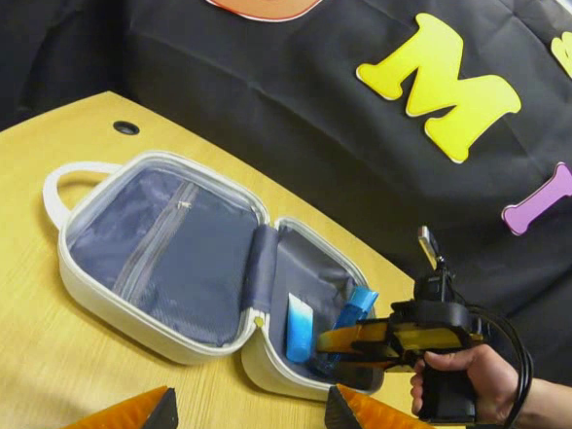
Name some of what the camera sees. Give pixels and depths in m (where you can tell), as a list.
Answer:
- white suitcase (97, 289): 0.201 m
- bottle (357, 305)
- blue-and-white tube (299, 326): 0.376 m

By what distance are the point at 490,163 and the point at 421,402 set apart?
694 mm

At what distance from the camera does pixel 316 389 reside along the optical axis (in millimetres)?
269

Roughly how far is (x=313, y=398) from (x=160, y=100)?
711 mm

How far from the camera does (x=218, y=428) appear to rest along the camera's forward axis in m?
0.219

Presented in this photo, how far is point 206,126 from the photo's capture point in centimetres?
67.3

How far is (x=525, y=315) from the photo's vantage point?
32.09 inches

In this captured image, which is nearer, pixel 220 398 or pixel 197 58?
pixel 220 398

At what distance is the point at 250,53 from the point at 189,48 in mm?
132

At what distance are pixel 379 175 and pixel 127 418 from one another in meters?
0.729

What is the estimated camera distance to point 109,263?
23.9 cm

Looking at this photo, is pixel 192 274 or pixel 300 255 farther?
pixel 300 255

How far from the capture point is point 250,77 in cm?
60.9

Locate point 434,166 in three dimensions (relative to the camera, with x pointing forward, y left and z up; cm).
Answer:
(69.7, -36.0, 14.4)

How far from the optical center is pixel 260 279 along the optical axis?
33.1 centimetres

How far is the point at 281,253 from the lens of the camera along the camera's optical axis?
1.649 ft

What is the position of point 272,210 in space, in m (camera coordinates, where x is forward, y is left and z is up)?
(0.640, 0.027, 0.010)

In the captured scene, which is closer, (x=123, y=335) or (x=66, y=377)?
(x=66, y=377)
